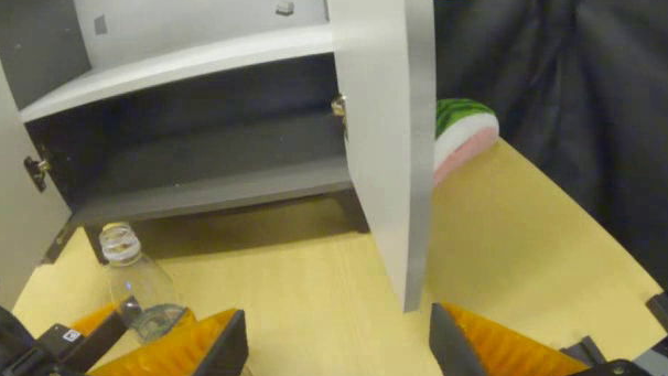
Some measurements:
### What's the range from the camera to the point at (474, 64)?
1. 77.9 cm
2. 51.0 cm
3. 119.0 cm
1

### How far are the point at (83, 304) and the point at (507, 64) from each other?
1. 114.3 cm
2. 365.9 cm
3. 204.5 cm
1

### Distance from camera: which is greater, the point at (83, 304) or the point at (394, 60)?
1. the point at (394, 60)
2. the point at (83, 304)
2

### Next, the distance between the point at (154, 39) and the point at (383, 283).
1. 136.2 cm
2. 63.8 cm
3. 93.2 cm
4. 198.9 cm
2

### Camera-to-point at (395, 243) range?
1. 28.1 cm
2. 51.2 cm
1

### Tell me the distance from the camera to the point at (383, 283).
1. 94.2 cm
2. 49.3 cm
2

